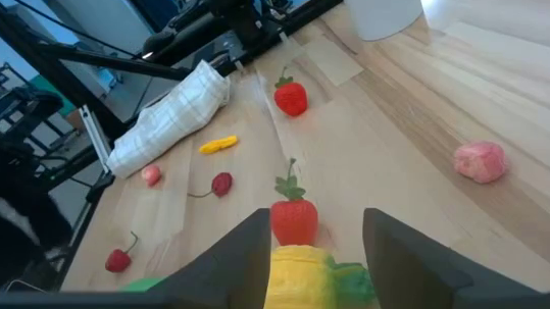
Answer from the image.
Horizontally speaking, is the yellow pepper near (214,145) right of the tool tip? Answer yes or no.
no
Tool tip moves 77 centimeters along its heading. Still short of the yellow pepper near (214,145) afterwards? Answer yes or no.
no
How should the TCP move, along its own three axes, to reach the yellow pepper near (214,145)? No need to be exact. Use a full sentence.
The fingertips will meet the yellow pepper near (214,145) after a gripper-frame move of 12 centimeters to the left, 9 centimeters down and 35 centimeters forward.
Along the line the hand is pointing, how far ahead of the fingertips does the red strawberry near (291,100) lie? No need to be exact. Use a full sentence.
Along where the gripper points, the separation between its tips and the red strawberry near (291,100) is 32 centimeters.
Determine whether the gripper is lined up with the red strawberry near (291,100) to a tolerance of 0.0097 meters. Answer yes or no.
no
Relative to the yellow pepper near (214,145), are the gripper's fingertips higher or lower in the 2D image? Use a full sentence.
In the 2D image, the gripper's fingertips appear lower than the yellow pepper near (214,145).
